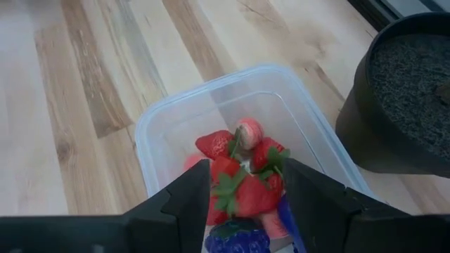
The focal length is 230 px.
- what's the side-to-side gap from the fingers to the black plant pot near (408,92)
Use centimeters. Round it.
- right 12 cm
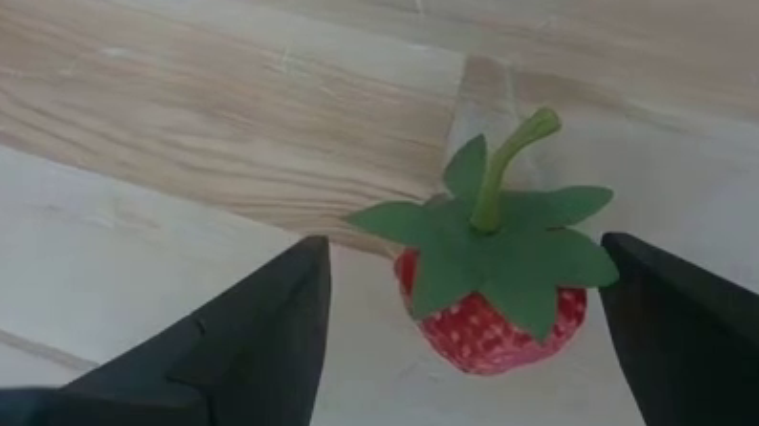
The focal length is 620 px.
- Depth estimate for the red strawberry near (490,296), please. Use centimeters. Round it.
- 9 cm
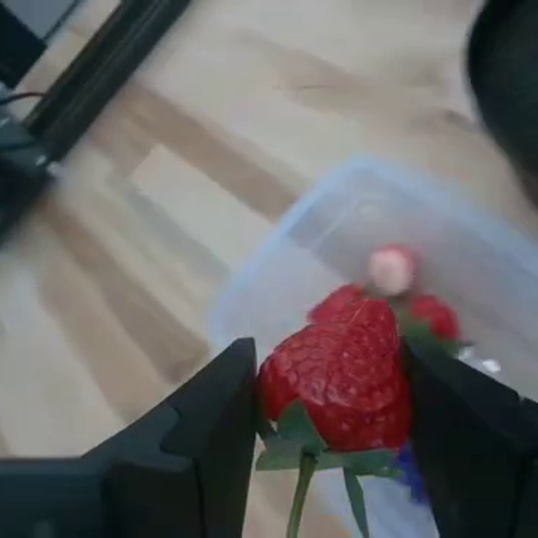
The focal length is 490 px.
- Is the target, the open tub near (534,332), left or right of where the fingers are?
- right
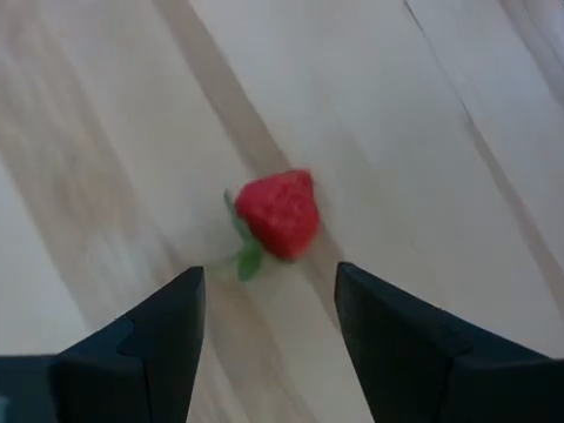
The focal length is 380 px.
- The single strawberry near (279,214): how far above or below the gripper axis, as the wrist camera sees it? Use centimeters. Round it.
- up 1 cm
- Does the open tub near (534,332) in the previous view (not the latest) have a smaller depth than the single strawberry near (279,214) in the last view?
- no
